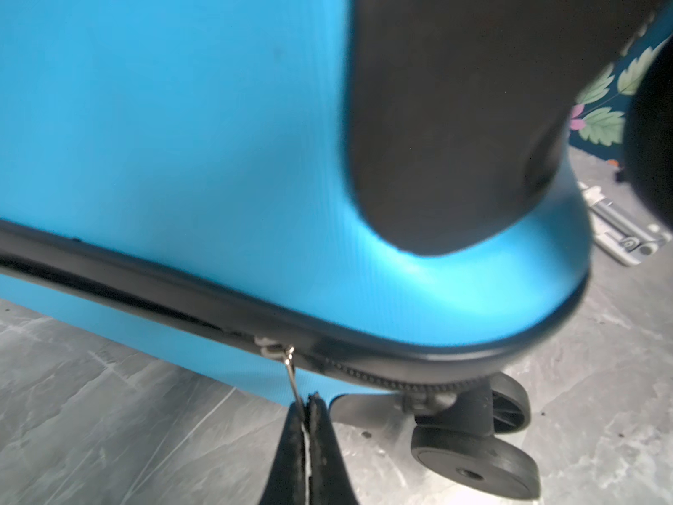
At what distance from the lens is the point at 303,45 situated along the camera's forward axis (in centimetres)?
3.9

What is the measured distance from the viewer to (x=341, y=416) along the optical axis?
0.169 meters

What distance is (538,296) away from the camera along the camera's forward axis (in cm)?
7.1

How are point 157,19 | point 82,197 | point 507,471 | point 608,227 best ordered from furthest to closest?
point 608,227
point 507,471
point 82,197
point 157,19

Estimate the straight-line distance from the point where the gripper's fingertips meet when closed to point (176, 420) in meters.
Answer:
0.146

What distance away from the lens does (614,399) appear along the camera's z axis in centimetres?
25.4

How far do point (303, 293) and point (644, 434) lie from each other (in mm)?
326

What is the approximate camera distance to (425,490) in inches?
7.45

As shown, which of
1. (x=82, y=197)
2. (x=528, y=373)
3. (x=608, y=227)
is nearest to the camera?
(x=82, y=197)

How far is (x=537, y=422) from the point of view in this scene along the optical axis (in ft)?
0.754

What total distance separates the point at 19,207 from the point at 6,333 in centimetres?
21.7

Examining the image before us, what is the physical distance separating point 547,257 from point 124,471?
23.8 cm

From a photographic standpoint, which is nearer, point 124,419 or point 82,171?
point 82,171

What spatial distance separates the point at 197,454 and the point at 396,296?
0.619ft

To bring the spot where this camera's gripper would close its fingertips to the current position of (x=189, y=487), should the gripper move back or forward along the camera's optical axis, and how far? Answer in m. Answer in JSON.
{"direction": "forward", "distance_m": 0.071}

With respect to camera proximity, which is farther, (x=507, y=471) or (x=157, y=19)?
(x=507, y=471)

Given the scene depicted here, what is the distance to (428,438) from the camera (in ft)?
0.506

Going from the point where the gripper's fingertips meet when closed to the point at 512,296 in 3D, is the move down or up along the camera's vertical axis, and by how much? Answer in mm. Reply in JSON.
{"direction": "up", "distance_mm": 42}

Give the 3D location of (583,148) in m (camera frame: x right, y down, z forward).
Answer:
(0.412, -0.163, 0.513)

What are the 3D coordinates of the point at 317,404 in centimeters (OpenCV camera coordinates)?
(-0.6, 4.5, 8.8)

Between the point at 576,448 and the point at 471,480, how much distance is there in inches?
4.71

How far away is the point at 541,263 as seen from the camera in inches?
2.82

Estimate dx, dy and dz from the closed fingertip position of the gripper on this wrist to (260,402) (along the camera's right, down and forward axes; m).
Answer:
(-0.047, 0.051, 0.106)

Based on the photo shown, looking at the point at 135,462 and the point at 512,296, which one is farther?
the point at 135,462

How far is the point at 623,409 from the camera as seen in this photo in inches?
9.86

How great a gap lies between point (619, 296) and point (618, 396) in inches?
4.49

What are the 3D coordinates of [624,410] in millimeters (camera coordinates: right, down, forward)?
(233, 120, 249)
